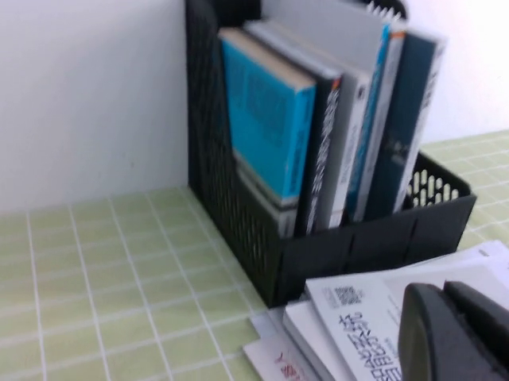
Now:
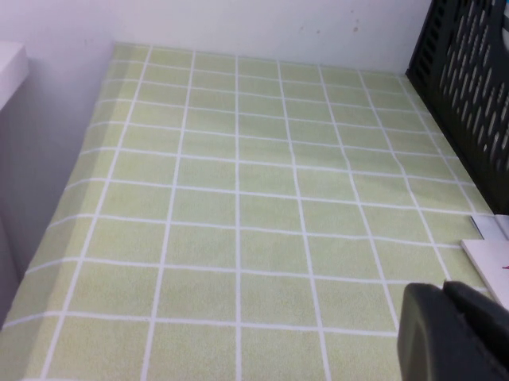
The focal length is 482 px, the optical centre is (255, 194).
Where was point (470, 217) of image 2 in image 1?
[248, 318]
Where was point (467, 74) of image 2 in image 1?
[225, 194]
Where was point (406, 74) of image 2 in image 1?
[187, 185]
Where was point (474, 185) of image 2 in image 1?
[250, 283]
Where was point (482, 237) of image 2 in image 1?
[258, 336]
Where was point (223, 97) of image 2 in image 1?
[18, 264]
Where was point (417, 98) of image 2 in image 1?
[199, 208]
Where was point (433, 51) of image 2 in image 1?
[200, 169]
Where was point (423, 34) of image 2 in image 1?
[191, 154]
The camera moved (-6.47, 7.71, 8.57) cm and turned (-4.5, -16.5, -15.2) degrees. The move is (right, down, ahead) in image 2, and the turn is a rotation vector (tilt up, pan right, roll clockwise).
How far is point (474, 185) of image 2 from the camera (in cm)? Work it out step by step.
In image 1: (250, 283)
Lens distortion: small
Without the rotation = (250, 283) rotated by (4.5, 16.5, 15.2) degrees = (371, 261)
Parallax in x = 371 - 474 = -103 px
Pixels from centre = 371 - 255 = 116 px
Depth = (focal length * move right - pixels from centre * move ahead) / parallax = (482 * (-6.47) - 116 * 8.57) / (-103) = (-3118.54 - 994.12) / (-103) = -4112.66 / (-103) = 39.9 cm
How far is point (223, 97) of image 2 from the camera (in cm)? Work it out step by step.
In image 1: (18, 264)
Lens distortion: small
Without the rotation = (18, 264) rotated by (4.5, 16.5, 15.2) degrees = (168, 180)
Parallax in y = 180 - 97 = 83 px
Pixels from centre = 180 - 194 = -14 px
Depth = (focal length * move down - pixels from centre * move ahead) / parallax = (482 * 7.71 - (-14) * 8.57) / 83 = (3716.22 - (-119.98)) / 83 = 3836.2 / 83 = 46.2 cm
